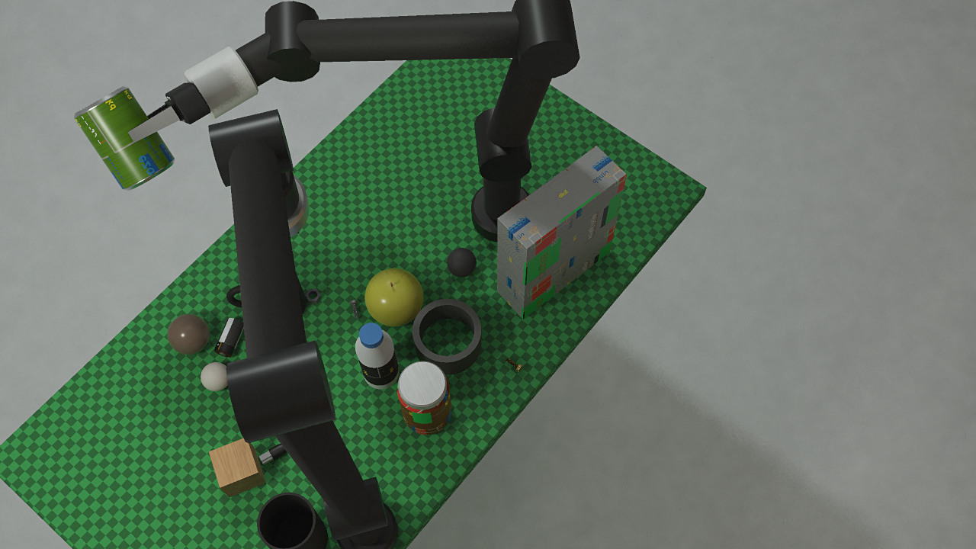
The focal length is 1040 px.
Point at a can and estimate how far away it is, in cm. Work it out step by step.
Position in the image: (118, 143)
Endpoints: (99, 99), (151, 179)
Span in the image = √((151 − 99)² + (179 − 99)²) = 95 px
Physical span ≈ 11.0 cm
Depth = focal length × physical span / span in the image = 1040 × 11.0 / 95 = 120.4 cm
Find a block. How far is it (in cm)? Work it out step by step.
Position in the image: (237, 467)
Endpoints: (228, 444), (246, 490)
Span in the image = √((246 − 228)² + (490 − 444)²) = 49 px
Physical span ≈ 6.5 cm
Depth = focal length × physical span / span in the image = 1040 × 6.5 / 49 = 138.0 cm
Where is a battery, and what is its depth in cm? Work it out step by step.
Position in the image: (229, 338)
Endpoints: (222, 355), (237, 320)
Span in the image = √((237 − 222)² + (355 − 320)²) = 38 px
Physical span ≈ 5.3 cm
Depth = focal length × physical span / span in the image = 1040 × 5.3 / 38 = 145.1 cm
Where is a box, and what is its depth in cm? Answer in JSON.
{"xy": [558, 231], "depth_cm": 132.0}
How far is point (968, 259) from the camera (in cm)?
231.9
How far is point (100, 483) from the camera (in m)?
1.388
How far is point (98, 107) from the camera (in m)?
1.233
